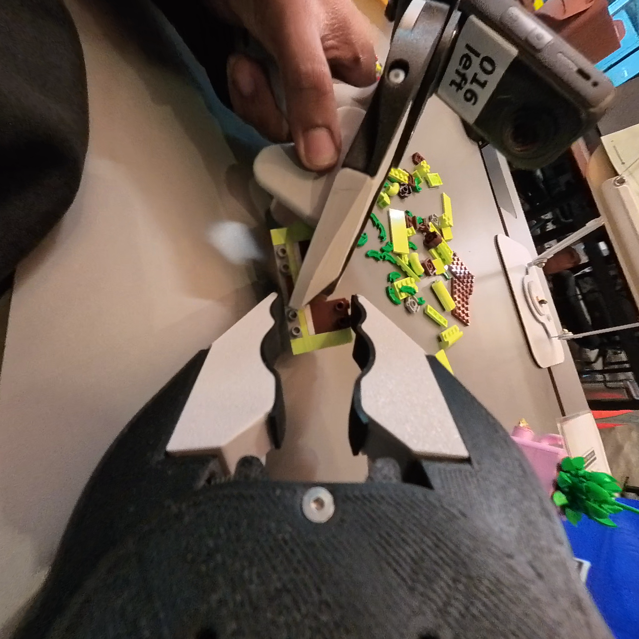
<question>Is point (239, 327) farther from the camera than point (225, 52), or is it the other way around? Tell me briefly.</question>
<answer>Between point (239, 327) and point (225, 52), the object deeper in the scene is point (225, 52).</answer>
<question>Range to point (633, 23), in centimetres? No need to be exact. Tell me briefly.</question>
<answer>The range from the camera to point (633, 23) is 385 cm.</answer>
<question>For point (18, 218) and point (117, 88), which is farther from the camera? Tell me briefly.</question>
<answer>Of point (18, 218) and point (117, 88), the camera is farther from point (117, 88).</answer>
